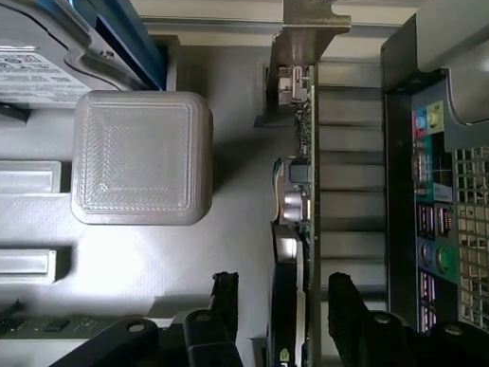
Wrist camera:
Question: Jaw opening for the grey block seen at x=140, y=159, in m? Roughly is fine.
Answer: 0.03

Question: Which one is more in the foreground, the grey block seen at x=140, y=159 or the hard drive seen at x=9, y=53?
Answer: grey block

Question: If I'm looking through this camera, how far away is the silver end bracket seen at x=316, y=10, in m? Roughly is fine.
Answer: 0.10

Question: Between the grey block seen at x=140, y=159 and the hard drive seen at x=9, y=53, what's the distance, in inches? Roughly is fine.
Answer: 3

